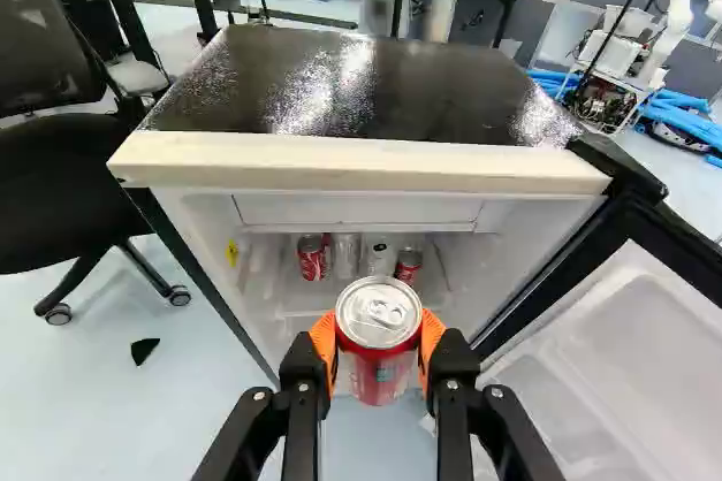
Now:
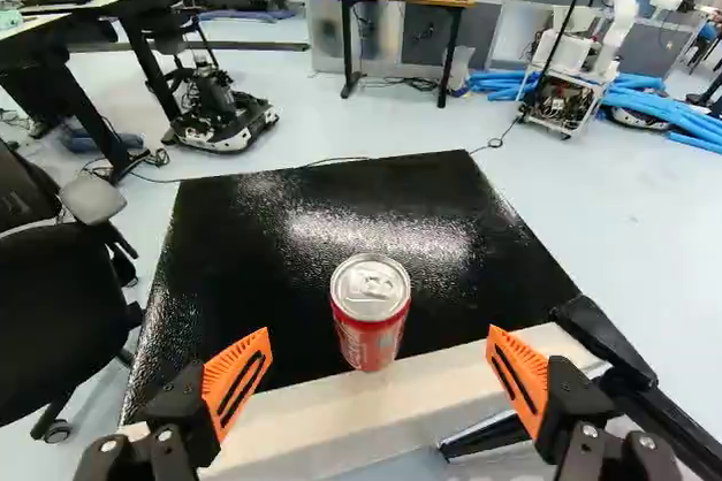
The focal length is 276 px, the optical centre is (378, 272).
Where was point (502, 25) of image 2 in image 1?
[552, 25]
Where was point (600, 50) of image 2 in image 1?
[648, 57]
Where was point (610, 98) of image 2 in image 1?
[652, 111]
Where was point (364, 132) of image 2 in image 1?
hidden
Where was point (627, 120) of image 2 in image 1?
[666, 135]
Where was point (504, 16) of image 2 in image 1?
[556, 16]
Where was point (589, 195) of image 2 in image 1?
hidden
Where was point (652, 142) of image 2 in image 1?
[689, 161]
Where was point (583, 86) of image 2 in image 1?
[626, 90]
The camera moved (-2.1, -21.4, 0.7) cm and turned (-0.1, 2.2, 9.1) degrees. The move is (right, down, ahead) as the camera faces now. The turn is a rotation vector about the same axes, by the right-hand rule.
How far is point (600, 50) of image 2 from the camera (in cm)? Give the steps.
Same point in image 1: (648, 57)
Lens distortion: too large to triangulate
Depth by eye ≈ 190.5 cm
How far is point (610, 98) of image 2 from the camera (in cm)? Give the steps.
Same point in image 1: (652, 111)
Lens distortion: too large to triangulate
Depth by eye ≈ 242.8 cm
